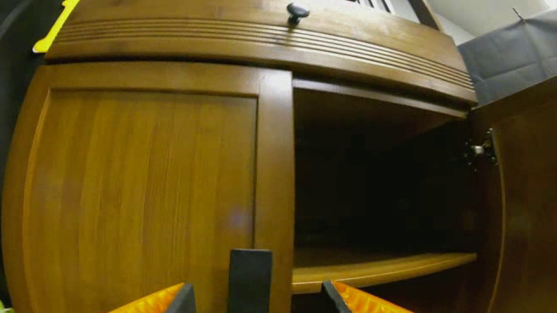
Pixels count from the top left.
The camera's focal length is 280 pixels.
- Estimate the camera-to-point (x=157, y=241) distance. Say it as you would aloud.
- Nineteen centimetres.
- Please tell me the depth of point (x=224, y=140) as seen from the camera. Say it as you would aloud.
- Twenty-three centimetres.
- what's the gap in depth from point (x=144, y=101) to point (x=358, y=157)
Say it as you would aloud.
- Thirty-nine centimetres.
